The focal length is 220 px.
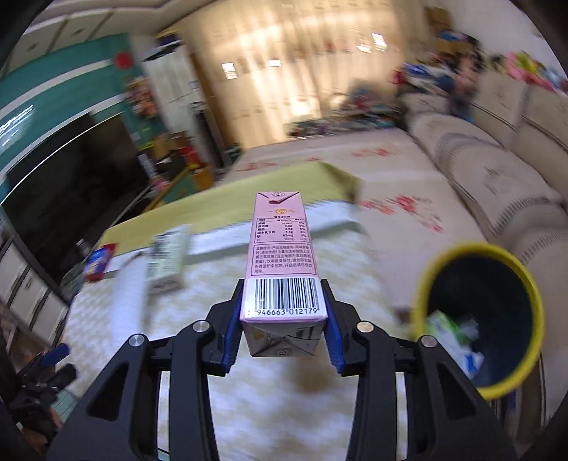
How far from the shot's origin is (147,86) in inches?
65.41

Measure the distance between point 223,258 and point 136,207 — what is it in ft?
5.709

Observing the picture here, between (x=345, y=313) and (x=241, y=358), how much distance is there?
153 mm

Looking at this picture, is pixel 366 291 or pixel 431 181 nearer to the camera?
pixel 366 291

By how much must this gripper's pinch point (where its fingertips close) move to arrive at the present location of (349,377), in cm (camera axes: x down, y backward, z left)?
(8.8, -2.1, -5.7)

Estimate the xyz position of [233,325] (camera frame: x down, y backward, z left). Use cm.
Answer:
(3.7, -8.0, 1.9)

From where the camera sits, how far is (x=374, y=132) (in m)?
1.878

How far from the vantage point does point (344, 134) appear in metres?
2.013

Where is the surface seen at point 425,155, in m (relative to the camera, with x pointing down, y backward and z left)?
(-0.597, -1.348, -1.114)

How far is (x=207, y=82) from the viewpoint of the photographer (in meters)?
2.158

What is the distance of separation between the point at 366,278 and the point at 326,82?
2.656 m

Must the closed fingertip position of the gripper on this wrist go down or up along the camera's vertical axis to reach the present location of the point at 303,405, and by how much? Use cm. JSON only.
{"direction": "down", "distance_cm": 11.0}

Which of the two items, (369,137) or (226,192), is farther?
(369,137)

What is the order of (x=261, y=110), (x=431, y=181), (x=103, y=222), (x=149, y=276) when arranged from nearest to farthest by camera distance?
(x=149, y=276), (x=431, y=181), (x=103, y=222), (x=261, y=110)

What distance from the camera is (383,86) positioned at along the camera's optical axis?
6.290 ft

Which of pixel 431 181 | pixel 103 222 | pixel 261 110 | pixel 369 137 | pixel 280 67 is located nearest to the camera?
pixel 431 181

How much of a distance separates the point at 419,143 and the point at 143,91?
2.744 meters

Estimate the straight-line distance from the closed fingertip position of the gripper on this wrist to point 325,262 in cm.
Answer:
13.4

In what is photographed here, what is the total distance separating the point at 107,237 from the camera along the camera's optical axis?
460 mm

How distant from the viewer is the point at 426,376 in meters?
0.046

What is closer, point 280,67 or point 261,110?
point 280,67

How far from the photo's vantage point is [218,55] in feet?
6.328

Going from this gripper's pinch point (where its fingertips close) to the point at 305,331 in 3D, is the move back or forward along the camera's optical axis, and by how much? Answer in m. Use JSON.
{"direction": "back", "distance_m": 0.039}

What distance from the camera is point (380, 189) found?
46.49 inches

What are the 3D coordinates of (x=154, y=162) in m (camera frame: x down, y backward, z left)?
(-0.675, -1.774, 1.230)

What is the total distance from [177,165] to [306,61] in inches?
73.38

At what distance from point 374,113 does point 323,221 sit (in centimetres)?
226.6
